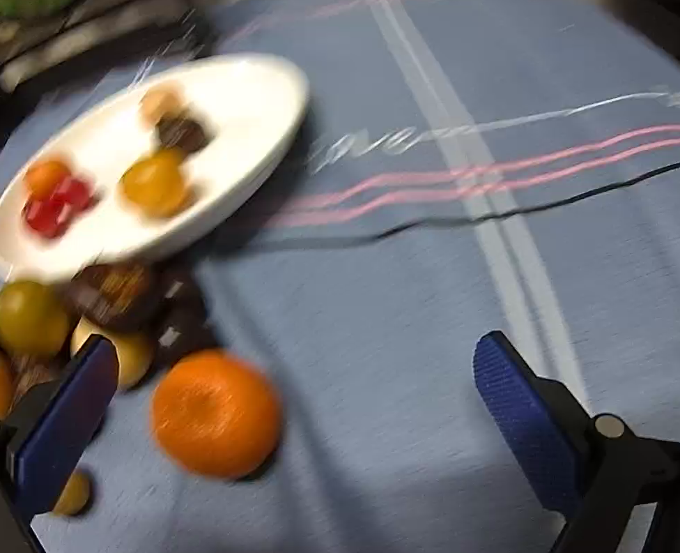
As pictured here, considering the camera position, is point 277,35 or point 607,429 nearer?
point 607,429

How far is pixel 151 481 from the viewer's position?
0.485 feet

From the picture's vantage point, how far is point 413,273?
0.610 ft

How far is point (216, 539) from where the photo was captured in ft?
0.429

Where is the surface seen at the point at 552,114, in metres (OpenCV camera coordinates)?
(0.135, -0.095, 0.229)

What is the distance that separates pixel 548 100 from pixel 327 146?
0.493 ft

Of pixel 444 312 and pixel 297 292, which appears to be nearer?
pixel 444 312

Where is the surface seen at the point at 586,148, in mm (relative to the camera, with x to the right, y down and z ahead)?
(140, -65, 204)

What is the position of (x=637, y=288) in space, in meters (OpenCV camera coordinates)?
(0.127, 0.010, 0.151)

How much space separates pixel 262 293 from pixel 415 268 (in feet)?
0.236

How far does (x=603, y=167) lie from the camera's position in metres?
0.192

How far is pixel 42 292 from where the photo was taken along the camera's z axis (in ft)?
0.541

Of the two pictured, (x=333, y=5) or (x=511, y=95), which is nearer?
(x=511, y=95)

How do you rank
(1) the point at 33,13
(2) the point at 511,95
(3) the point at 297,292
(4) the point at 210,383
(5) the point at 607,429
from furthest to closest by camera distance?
1. (1) the point at 33,13
2. (2) the point at 511,95
3. (3) the point at 297,292
4. (4) the point at 210,383
5. (5) the point at 607,429

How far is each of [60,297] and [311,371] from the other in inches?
4.85

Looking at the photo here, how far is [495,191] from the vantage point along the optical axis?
20.2cm

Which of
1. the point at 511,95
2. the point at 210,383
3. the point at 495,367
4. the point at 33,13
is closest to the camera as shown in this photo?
the point at 495,367

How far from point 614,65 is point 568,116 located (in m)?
0.097

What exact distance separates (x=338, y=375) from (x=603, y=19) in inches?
16.27

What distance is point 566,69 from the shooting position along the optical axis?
10.10 inches

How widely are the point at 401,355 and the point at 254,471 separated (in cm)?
7.1

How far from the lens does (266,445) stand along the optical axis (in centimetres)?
13.7

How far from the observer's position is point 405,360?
16.2 cm
